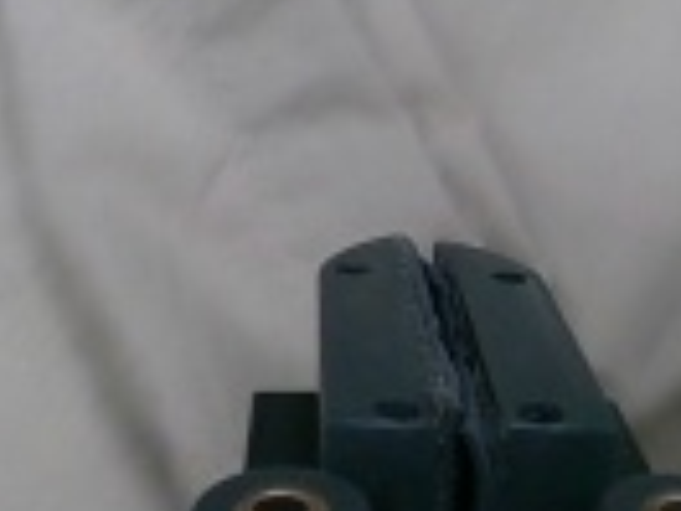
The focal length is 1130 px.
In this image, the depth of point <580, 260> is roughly 12.3 centimeters.
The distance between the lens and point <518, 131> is 13.3 centimeters.
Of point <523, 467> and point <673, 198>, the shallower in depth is point <523, 467>.
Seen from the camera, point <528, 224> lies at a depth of 12.7 centimeters.
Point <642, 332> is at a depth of 11.7 centimeters.
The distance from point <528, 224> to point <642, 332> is 1.8 centimeters.
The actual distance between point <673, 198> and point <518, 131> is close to 2.0 centimeters.
